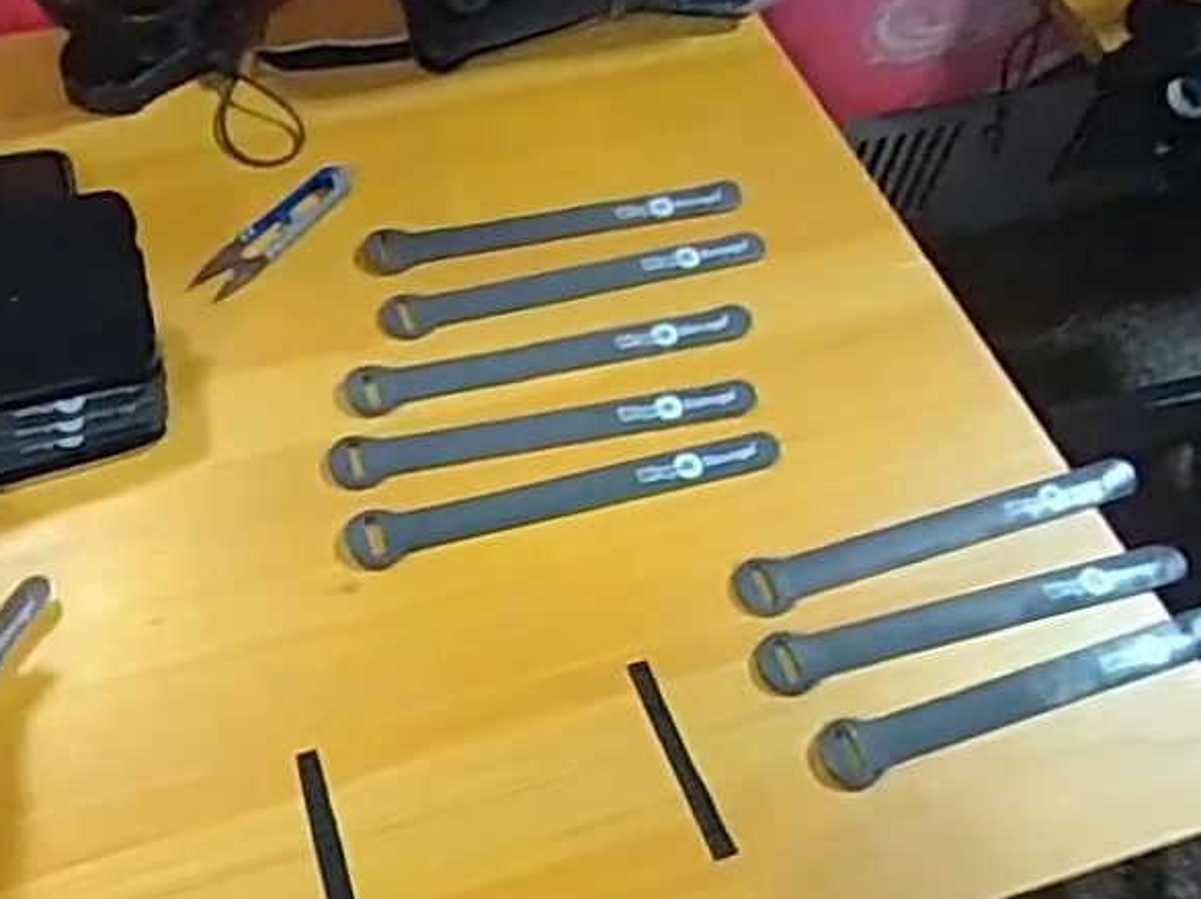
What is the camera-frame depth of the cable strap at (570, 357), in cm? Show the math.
Opposite edges: (340, 399), (750, 317)
True size parallel to the image plane ≈ 19.6 cm
Size in pixels = √((750 − 340)² + (399 − 317)²) = 418 px
Focal length ≈ 1230 px
Depth = focal length × true size / size in pixels = 1230 × 19.6 / 418 = 57.7 cm
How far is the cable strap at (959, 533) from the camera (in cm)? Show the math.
Opposite edges: (733, 597), (1136, 482)
True size parallel to the image plane ≈ 18.0 cm
Size in pixels = √((1136 − 733)² + (597 − 482)²) = 419 px
Depth = focal length × true size / size in pixels = 1230 × 18.0 / 419 = 52.8 cm
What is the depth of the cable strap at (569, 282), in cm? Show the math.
Opposite edges: (380, 321), (763, 250)
True size parallel to the image plane ≈ 19.0 cm
Size in pixels = √((763 − 380)² + (321 − 250)²) = 390 px
Depth = focal length × true size / size in pixels = 1230 × 19.0 / 390 = 59.9 cm
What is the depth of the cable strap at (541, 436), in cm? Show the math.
Opposite edges: (327, 468), (753, 406)
True size parallel to the image plane ≈ 19.5 cm
Size in pixels = √((753 − 327)² + (468 − 406)²) = 430 px
Depth = focal length × true size / size in pixels = 1230 × 19.5 / 430 = 55.8 cm
